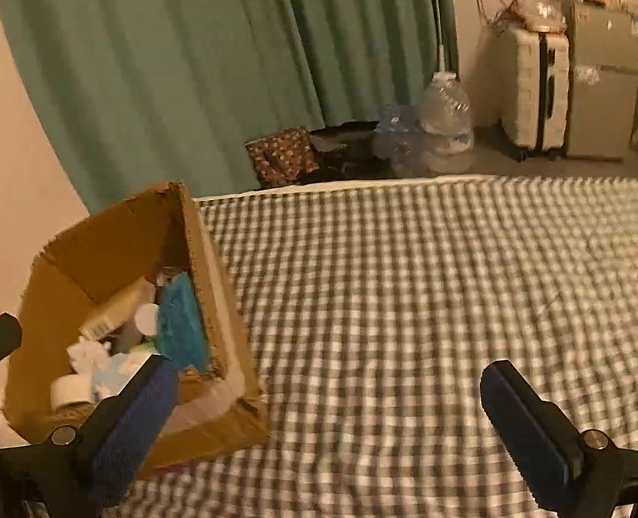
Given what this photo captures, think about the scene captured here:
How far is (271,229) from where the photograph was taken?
19.84 inches

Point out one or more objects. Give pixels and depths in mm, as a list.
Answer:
- checked bedspread (450, 307): 361 mm

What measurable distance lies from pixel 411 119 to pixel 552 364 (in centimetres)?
149.7

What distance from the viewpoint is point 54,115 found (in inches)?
23.93

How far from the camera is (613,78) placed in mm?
1051

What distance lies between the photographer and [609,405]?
23.5 cm

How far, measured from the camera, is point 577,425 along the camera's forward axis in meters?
0.238

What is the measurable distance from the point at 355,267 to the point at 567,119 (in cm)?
155.4

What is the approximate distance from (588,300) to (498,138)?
5.355 feet

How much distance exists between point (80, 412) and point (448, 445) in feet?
1.038

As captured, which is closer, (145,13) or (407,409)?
(407,409)

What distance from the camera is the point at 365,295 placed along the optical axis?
0.398m

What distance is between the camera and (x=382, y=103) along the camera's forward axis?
190.7 centimetres

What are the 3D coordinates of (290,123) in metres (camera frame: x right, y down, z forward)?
(-0.157, -0.735, 1.868)

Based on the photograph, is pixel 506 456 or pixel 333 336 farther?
pixel 333 336

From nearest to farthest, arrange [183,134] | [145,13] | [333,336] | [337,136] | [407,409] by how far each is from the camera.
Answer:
[407,409] < [333,336] < [145,13] < [183,134] < [337,136]

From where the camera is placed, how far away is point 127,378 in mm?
256

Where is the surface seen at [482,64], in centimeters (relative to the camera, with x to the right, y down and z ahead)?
(84.3, -101.3, 154.2)
